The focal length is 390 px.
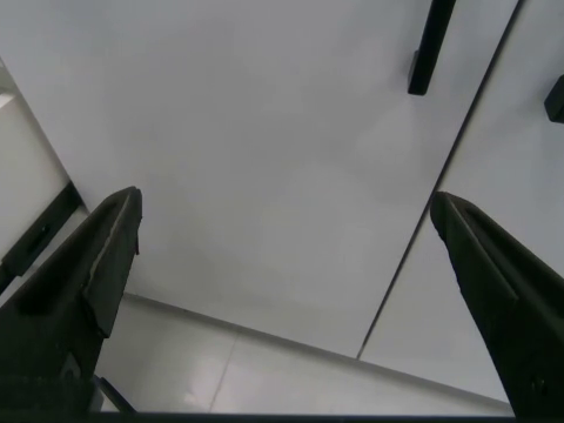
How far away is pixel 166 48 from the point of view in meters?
0.288

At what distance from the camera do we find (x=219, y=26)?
263mm

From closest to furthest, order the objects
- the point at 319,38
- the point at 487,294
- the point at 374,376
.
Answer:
1. the point at 487,294
2. the point at 319,38
3. the point at 374,376

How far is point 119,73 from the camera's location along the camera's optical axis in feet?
1.051

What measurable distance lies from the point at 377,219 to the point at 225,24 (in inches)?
8.14

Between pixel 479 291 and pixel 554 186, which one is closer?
pixel 479 291

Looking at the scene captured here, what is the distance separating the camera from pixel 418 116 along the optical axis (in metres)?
0.271

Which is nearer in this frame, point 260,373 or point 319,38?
point 319,38

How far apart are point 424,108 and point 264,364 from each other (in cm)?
57.3

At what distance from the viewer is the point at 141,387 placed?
0.681 metres

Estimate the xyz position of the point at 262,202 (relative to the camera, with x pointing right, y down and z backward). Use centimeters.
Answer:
(-2.0, -0.9, -39.0)

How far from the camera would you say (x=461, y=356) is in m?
0.494

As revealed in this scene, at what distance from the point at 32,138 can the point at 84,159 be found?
7.5 cm

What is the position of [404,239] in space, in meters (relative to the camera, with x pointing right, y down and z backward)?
(0.113, 0.025, -0.362)

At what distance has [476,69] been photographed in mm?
235

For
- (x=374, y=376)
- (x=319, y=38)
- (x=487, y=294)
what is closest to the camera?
(x=487, y=294)

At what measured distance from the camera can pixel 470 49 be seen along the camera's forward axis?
230mm

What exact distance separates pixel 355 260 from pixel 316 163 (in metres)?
0.132

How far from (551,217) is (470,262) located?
0.830ft

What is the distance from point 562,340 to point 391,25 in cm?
20.7

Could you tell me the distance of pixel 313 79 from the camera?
0.271 metres

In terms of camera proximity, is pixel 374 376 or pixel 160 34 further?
pixel 374 376

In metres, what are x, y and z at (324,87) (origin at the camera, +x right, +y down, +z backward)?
(0.030, -0.087, -0.273)
